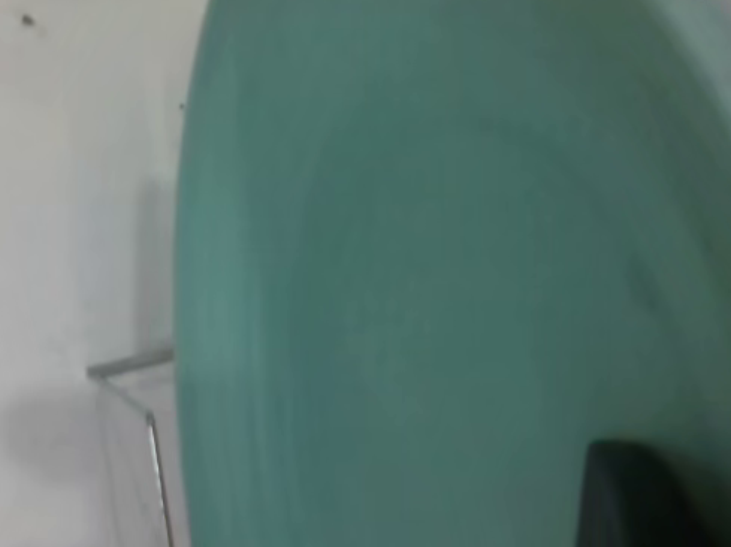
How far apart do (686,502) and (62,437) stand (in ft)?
0.918

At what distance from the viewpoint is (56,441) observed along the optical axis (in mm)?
339

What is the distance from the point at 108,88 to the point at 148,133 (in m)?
0.023

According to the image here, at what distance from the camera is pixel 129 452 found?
0.349m

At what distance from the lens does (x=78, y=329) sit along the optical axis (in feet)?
1.139

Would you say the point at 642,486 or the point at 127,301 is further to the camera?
the point at 127,301

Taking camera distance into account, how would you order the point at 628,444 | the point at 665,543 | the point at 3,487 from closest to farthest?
the point at 665,543 → the point at 628,444 → the point at 3,487

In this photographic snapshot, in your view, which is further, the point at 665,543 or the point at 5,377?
the point at 5,377

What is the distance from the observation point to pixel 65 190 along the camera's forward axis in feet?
1.154

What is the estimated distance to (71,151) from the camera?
0.354m

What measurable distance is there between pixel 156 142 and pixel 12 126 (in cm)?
5.5

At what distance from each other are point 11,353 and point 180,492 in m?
0.083

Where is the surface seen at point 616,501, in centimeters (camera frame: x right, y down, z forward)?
(3.0, 2.7, 10.9)

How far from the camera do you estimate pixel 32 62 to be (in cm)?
35.3

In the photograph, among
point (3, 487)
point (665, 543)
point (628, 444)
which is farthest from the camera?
point (3, 487)

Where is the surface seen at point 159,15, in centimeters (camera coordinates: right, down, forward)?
(-8.5, -10.6, 37.5)

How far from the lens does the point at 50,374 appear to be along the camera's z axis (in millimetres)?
341

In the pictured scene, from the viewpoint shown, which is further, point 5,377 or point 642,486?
point 5,377

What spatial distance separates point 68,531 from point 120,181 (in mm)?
136

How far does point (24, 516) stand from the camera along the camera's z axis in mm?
332

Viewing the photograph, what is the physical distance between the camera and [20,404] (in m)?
0.336

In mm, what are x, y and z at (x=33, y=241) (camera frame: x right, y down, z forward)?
(-127, -12, 345)

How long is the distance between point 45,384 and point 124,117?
11.0cm
